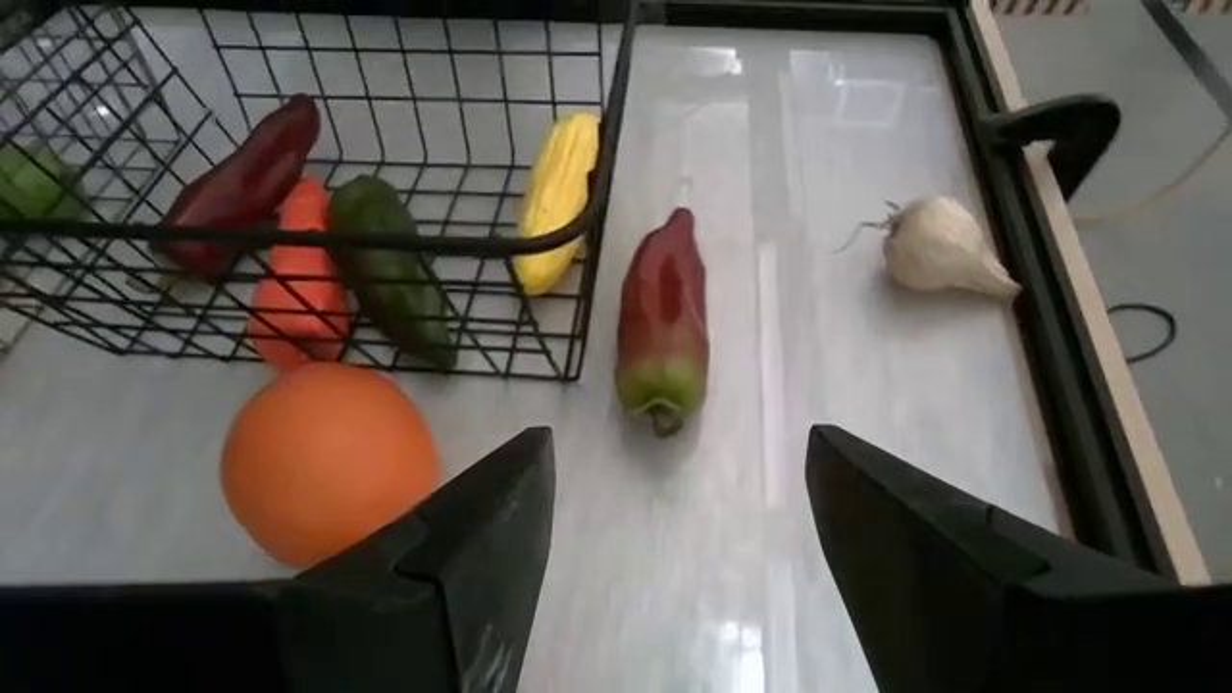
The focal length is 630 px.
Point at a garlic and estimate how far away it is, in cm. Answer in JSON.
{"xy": [938, 253], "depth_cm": 29.8}
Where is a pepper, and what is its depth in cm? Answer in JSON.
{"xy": [661, 333], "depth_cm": 26.9}
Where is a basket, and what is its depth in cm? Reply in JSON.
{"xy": [426, 118], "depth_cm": 42.4}
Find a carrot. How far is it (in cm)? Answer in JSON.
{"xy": [301, 318], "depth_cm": 27.8}
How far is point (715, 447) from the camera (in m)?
0.28
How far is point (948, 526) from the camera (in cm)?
6.9
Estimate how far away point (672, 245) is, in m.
0.31
